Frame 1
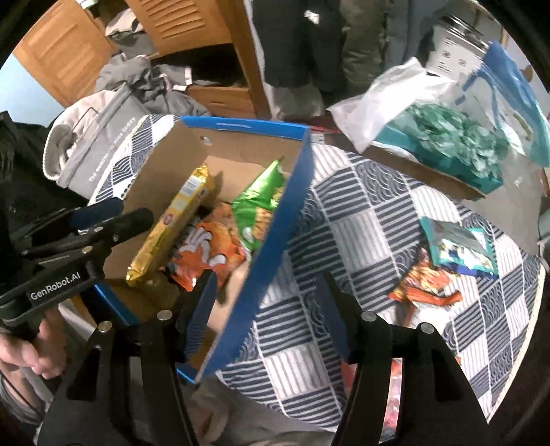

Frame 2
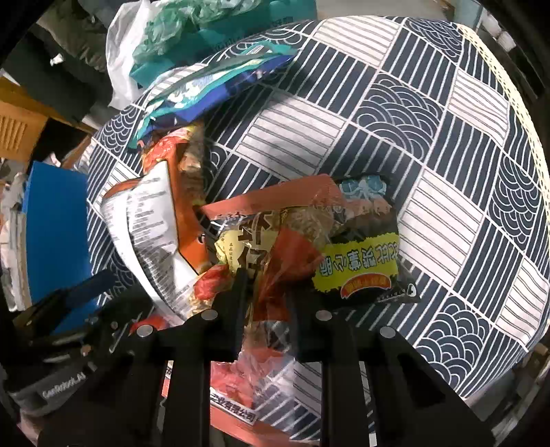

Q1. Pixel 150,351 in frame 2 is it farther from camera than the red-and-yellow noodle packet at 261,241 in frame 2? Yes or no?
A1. no

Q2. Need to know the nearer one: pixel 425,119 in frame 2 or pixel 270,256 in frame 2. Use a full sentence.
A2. Comparing how far pixel 425,119 in frame 2 and pixel 270,256 in frame 2 are from the camera, the nearer is pixel 270,256 in frame 2.

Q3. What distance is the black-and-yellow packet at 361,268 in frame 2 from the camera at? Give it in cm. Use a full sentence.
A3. From the lens, the black-and-yellow packet at 361,268 in frame 2 is about 11.7cm away.

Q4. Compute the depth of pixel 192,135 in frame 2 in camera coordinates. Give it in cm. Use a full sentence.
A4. Pixel 192,135 in frame 2 appears at a camera distance of 14.6cm.

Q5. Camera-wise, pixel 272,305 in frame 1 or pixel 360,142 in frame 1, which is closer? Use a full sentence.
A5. Measured from the camera, the closer of pixel 272,305 in frame 1 and pixel 360,142 in frame 1 is pixel 272,305 in frame 1.

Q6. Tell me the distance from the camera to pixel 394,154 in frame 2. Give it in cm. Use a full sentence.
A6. The camera's distance to pixel 394,154 in frame 2 comes out to 13.8cm.

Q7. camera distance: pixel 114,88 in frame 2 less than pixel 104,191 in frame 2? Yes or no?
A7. no

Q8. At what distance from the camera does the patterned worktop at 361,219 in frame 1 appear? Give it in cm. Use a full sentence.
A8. The picture puts the patterned worktop at 361,219 in frame 1 at a depth of 27.9cm.

